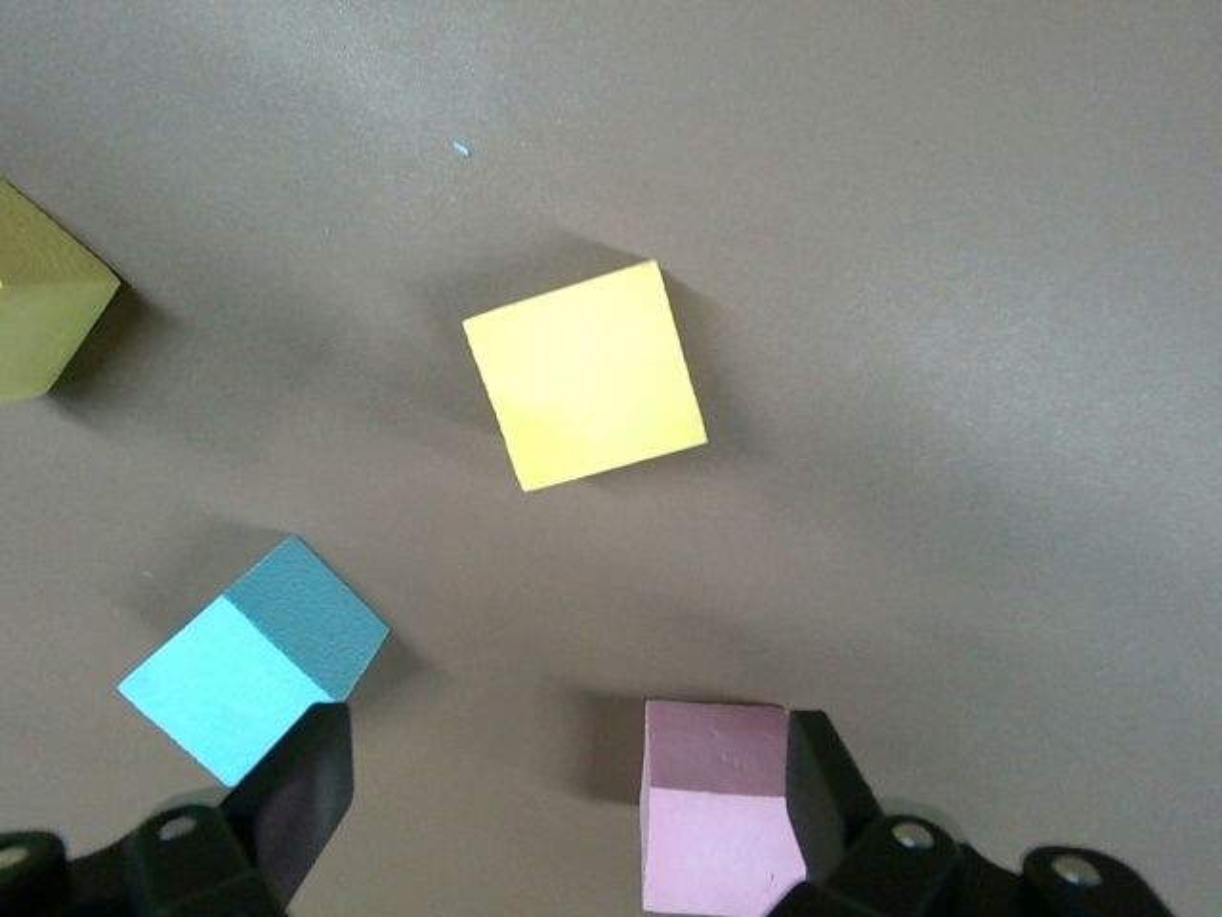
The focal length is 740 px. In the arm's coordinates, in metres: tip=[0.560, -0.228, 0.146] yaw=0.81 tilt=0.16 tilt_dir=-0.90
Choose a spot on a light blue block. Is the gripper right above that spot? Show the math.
Light blue block: pixel (252, 658)
Going straight down, the gripper lands at: (600, 525)
Gap right in the picture ≈ -0.125 m
Gap up in the picture ≈ -0.031 m
Picture right, in the arm's axes = (cos(yaw), sin(yaw)) = (cos(0.81), sin(0.81)) = (0.689, 0.724)
Picture up, in the arm's axes = (-sin(yaw), cos(yaw)) = (-0.724, 0.689)
Move = gap right × picture right + gap up × picture up = -0.125 × (0.689, 0.724) + (-0.031) × (-0.724, 0.689) = (-0.064, -0.112) m
Target = tip + move = (0.560, -0.228) + (-0.064, -0.112) = (0.496, -0.340) m
Length of the move = √((-0.064)² + (-0.112)²) = 0.129 m
Lined up (within 0.02 m)? 0.129 ≥ 0.02, so no
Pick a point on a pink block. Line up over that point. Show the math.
Pink block: pixel (718, 803)
Going straight down, the gripper lands at: (600, 525)
Gap right in the picture ≈ 0.046 m
Gap up in the picture ≈ -0.093 m
Picture right, in the arm's axes = (cos(yaw), sin(yaw)) = (cos(0.81), sin(0.81)) = (0.689, 0.724)
Picture up, in the arm's axes = (-sin(yaw), cos(yaw)) = (-0.724, 0.689)
Move = gap right × picture right + gap up × picture up = 0.046 × (0.689, 0.724) + (-0.093) × (-0.724, 0.689) = (0.099, -0.031) m
Target = tip + move = (0.560, -0.228) + (0.099, -0.031) = (0.659, -0.259) m
Length of the move = √(0.099² + (-0.031)²) = 0.104 m
Lined up to begin with (within 0.02 m)? 0.104 ≥ 0.02, so no
